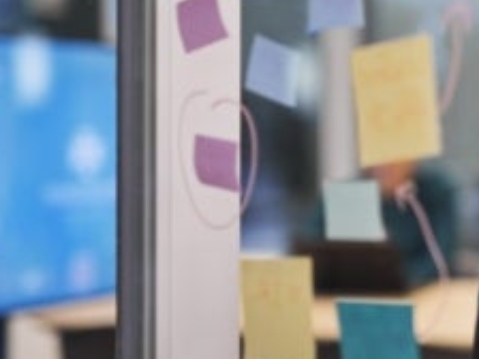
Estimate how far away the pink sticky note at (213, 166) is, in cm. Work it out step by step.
Opposite edges: (216, 137), (216, 188)
Physical size ≈ 4.8 cm
Apparent size = 188 − 137 = 51 px
Focal length ≈ 2340 px
Distance from the camera = focal length × physical size ÷ apparent size = 2340 × 4.8 ÷ 51 = 220.2 cm
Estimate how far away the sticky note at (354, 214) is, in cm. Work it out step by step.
Opposite edges: (323, 210), (381, 210)
Physical size ≈ 5.8 cm
Apparent size = 381 − 323 = 58 px
Distance from the camera = focal length × physical size ÷ apparent size = 2340 × 5.8 ÷ 58 = 234.0 cm
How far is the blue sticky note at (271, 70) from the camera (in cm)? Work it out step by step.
Opposite edges: (256, 34), (294, 107)
Physical size ≈ 7.9 cm
Apparent size = √((294 − 256)² + (107 − 34)²) = 82 px
Distance from the camera = focal length × physical size ÷ apparent size = 2340 × 7.9 ÷ 82 = 225.4 cm
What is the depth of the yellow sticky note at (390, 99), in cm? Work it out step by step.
Opposite edges: (389, 39), (402, 162)
Physical size ≈ 12.3 cm
Apparent size = √((402 − 389)² + (162 − 39)²) = 124 px
Distance from the camera = focal length × physical size ÷ apparent size = 2340 × 12.3 ÷ 124 = 232.1 cm
